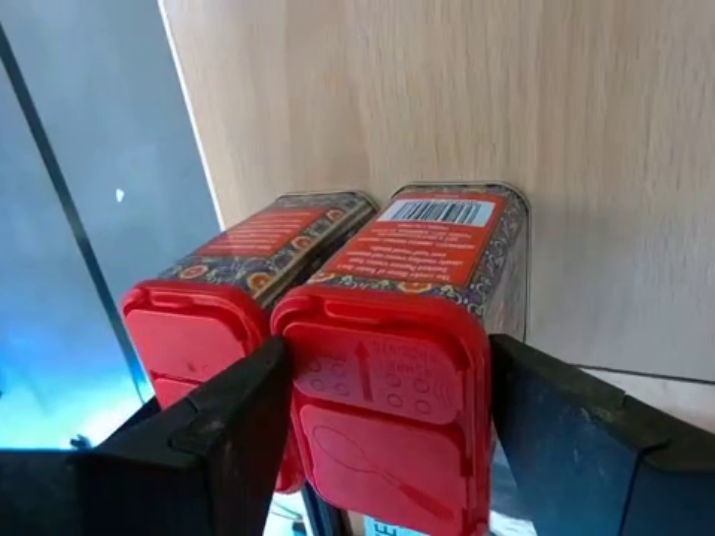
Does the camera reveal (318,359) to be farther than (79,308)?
No

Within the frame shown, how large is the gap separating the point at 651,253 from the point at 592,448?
94 millimetres

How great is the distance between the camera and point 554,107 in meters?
0.134

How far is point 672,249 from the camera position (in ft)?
0.450

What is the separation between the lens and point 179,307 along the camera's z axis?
116 millimetres

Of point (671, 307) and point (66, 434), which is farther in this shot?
point (66, 434)

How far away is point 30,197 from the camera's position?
66.95 inches

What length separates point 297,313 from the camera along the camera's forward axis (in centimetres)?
9.9

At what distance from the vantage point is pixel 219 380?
3.07 inches

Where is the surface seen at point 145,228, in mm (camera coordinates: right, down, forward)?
(-666, -123, 1497)

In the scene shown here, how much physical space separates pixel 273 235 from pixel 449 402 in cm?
7.4

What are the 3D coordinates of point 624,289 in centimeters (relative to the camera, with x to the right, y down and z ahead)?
(8.1, 0.7, 14.8)

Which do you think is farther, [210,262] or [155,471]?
[210,262]

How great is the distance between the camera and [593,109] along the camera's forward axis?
0.130 m

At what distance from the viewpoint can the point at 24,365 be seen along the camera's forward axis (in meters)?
2.388

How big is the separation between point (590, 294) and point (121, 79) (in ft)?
4.638

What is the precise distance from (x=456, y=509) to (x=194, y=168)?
4.340ft

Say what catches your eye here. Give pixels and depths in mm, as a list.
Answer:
- red tin (434, 246): 114 mm
- shelf board (584, 179): 139 mm
